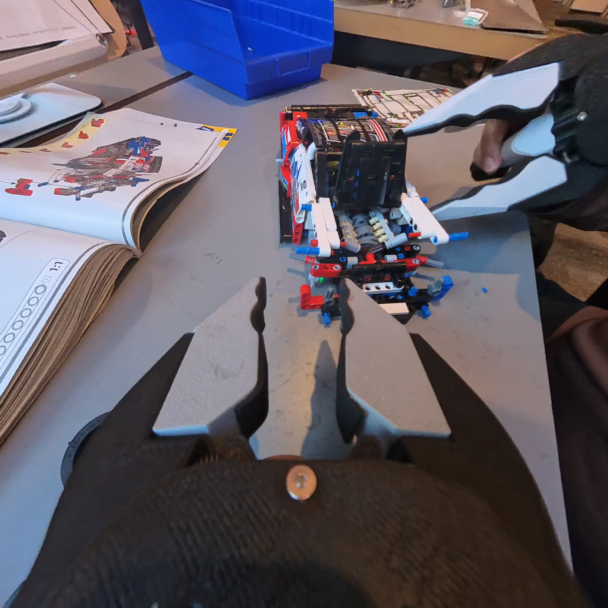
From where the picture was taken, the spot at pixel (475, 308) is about 21.4 centimeters away.
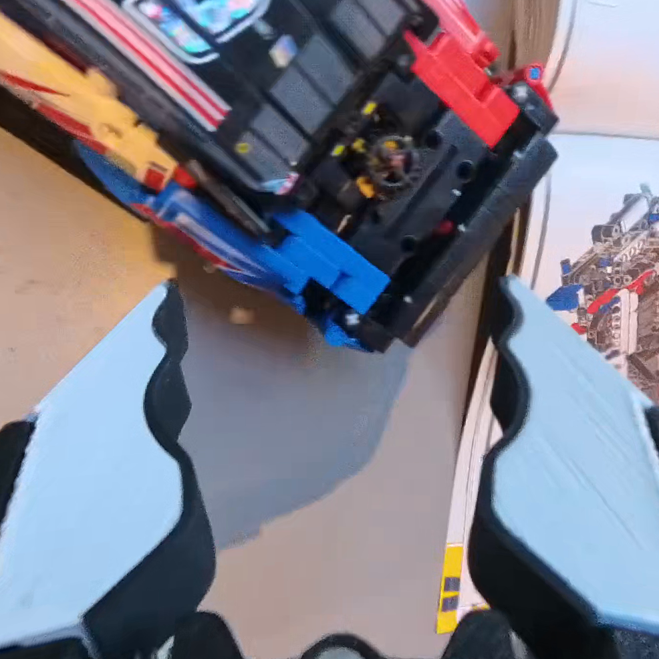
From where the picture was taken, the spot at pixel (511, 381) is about 10.0 centimeters away.
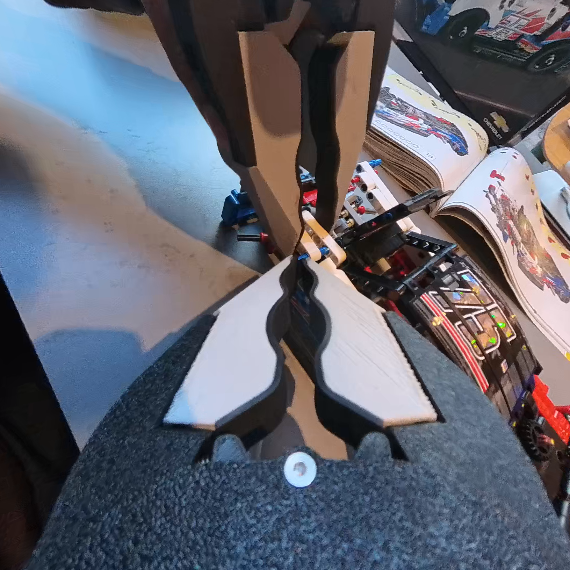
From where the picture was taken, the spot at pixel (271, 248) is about 20.1 centimeters away.
